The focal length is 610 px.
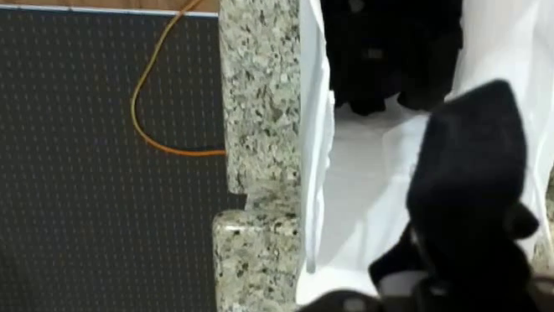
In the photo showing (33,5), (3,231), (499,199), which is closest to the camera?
(499,199)

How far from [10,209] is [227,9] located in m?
1.291

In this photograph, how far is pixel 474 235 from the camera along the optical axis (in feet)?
0.417

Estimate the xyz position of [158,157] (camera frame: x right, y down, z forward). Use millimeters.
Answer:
(-298, 6, 1631)

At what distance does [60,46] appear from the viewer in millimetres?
1520

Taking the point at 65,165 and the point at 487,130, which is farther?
the point at 65,165

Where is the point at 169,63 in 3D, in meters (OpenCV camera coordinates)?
(-0.249, -0.217, 1.526)

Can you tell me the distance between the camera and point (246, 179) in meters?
0.706

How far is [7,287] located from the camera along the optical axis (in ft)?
5.987

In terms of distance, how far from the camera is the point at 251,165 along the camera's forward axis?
2.294 ft

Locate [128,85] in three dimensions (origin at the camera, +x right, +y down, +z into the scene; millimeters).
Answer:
(-351, -165, 1555)

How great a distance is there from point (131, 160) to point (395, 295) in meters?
1.564

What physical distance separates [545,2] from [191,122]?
130.0cm

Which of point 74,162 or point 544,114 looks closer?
point 544,114

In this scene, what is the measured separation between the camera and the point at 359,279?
0.388 m

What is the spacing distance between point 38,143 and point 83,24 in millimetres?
338

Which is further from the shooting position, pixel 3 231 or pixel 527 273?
pixel 3 231

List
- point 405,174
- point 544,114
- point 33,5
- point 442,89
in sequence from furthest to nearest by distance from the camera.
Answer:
point 33,5
point 442,89
point 405,174
point 544,114

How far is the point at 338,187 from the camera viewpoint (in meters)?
0.509

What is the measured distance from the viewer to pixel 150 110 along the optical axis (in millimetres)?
1578

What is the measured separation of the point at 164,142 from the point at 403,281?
151.2 centimetres

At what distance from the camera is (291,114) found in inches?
26.31

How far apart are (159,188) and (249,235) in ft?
3.602
